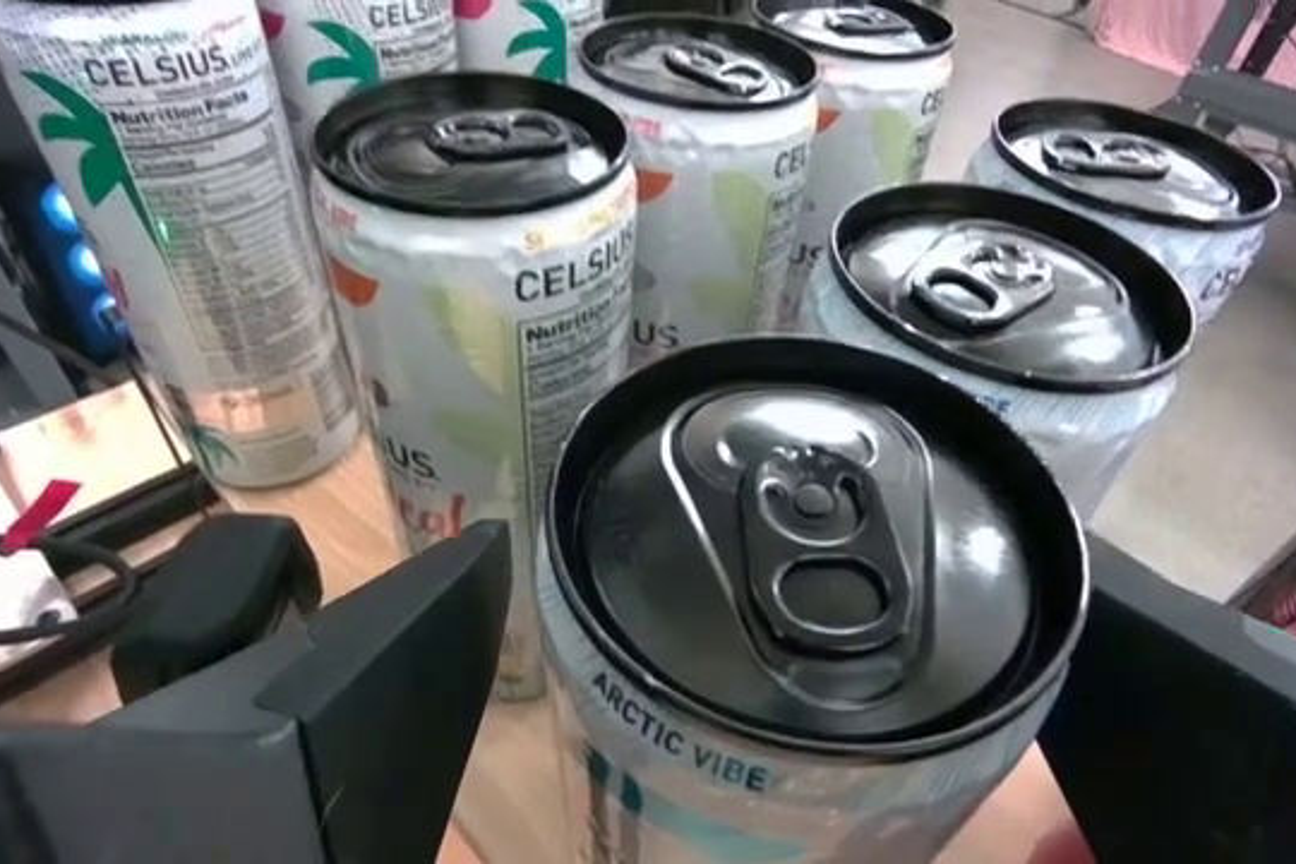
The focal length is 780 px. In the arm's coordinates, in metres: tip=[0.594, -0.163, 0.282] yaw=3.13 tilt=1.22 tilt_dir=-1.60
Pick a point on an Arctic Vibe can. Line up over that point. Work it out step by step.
Arctic Vibe can: at (800, 601)
Going straight down, the gripper lands at: (761, 558)
Offset right in the image ≈ -0.001 m
Offset up in the image ≈ -0.024 m
Image right, in the arm's axes = (cos(yaw), sin(yaw)) = (cos(3.13), sin(3.13)) = (-1.000, 0.012)
Image up, in the arm's axes = (-sin(yaw), cos(yaw)) = (-0.012, -1.000)
Move = offset right * image right + offset up * image up = -0.001 * (-1.000, 0.012) + (-0.024) * (-0.012, -1.000) = (0.001, 0.024) m
Target = tip + move = (0.594, -0.163) + (0.001, 0.024) = (0.595, -0.139) m
Distance to move = sqrt(0.001^2 + 0.024^2) = 0.024 m
Lined up before the move (within 0.02 m)? 0.024 >= 0.02, so no
